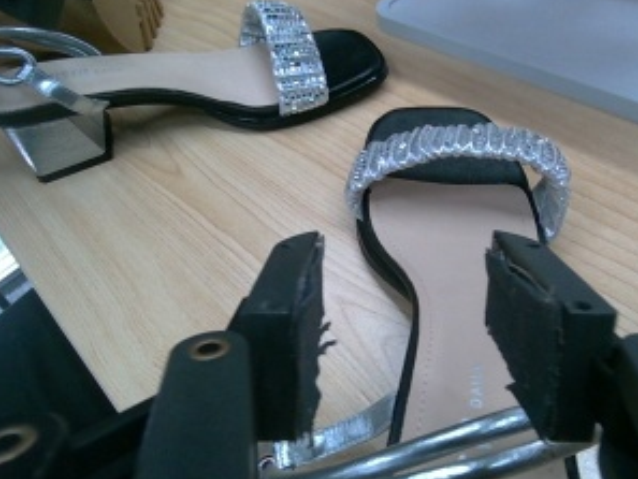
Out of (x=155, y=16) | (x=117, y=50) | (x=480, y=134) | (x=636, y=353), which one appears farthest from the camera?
(x=155, y=16)

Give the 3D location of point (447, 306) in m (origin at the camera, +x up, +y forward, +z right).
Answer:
(-0.026, 0.178, 0.051)

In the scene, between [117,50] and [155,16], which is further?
[155,16]

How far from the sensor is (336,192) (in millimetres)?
259

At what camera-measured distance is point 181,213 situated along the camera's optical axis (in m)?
0.274

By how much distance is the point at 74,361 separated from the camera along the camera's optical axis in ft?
1.014

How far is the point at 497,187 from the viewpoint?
216 mm

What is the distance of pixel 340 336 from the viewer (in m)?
0.206

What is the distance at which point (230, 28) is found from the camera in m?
0.391

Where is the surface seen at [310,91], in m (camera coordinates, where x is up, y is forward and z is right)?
(0.089, 0.281, -0.004)

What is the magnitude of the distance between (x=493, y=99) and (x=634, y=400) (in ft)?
0.831

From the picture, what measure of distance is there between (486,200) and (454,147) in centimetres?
3.7

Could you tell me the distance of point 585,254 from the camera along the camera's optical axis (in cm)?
20.3

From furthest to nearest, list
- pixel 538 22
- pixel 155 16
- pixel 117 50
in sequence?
pixel 155 16 → pixel 117 50 → pixel 538 22

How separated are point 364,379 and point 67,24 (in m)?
0.333

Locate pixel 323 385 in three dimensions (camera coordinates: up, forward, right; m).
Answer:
(-0.061, 0.195, 0.002)

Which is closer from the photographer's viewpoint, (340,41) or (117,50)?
(340,41)

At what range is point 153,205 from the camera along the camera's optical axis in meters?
0.283

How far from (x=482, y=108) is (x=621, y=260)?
0.406ft

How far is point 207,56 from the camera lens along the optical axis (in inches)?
12.99

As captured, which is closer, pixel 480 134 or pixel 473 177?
pixel 480 134

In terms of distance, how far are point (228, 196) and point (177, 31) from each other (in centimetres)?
21.2

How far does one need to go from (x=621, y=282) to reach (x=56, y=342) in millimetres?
332
